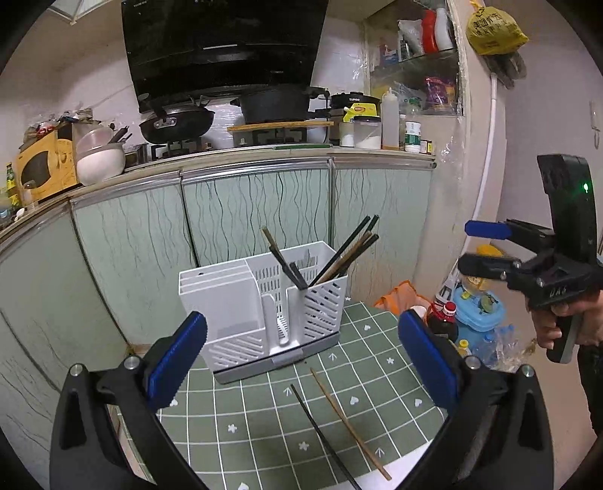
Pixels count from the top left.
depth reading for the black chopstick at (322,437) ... 25.0 cm.
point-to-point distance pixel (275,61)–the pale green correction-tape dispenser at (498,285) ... Not in this picture.
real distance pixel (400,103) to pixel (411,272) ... 75.8 cm.
